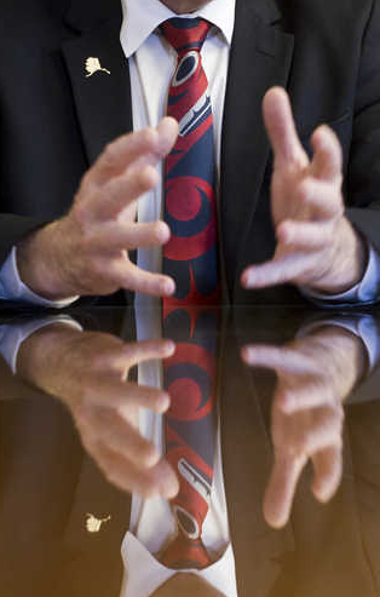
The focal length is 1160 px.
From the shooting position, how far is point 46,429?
0.34 m

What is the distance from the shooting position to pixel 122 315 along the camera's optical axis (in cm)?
102

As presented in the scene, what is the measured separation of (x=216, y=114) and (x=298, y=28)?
18 centimetres

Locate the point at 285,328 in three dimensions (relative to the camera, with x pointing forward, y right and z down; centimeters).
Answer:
(80, 7, 2)

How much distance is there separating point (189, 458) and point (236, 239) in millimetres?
1125

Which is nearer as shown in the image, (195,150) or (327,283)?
(327,283)

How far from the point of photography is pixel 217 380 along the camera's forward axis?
0.46 meters

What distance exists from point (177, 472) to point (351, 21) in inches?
53.4

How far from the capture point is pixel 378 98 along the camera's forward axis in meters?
1.55

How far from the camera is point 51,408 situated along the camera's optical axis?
39 cm

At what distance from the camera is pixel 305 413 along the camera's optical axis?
369 millimetres

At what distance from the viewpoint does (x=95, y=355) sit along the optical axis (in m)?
0.59

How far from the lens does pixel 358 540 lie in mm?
215

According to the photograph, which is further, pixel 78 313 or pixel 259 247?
pixel 259 247

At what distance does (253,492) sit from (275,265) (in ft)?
2.03

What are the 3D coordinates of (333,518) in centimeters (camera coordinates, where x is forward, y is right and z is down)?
(23, 3, 4)

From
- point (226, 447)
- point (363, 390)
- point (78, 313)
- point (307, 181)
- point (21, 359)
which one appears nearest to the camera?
point (226, 447)

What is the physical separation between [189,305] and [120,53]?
37 cm

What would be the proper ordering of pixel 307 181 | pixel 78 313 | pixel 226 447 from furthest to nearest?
1. pixel 78 313
2. pixel 307 181
3. pixel 226 447

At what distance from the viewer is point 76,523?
224 mm

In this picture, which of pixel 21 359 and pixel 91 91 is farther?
pixel 91 91

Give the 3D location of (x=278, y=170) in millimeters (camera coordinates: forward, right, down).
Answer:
(869, 67, -96)

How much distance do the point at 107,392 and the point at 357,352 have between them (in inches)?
8.4
